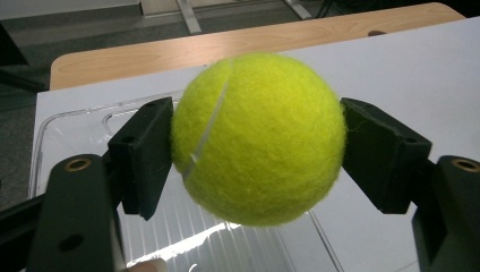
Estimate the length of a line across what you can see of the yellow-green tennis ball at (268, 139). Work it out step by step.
True size ≈ 6.5 cm
Endpoints: (172, 139), (344, 139)
Apparent size = 344 - 172 = 172 px
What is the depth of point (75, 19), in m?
1.517
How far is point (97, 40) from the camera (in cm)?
142.7
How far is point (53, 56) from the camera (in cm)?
130.6
